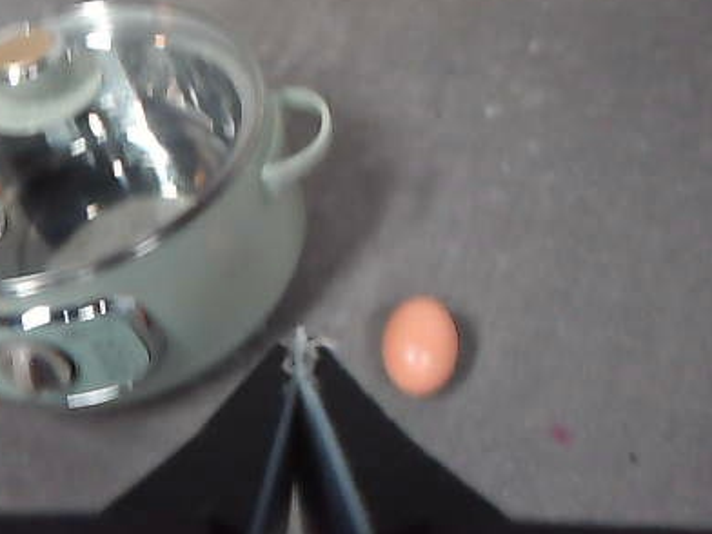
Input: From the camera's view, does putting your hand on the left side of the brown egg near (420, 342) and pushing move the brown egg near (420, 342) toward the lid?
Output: no
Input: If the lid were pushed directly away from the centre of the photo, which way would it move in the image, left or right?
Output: left
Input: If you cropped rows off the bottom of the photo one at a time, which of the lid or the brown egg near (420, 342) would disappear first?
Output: the brown egg
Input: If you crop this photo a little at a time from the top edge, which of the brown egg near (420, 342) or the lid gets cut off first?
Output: the lid
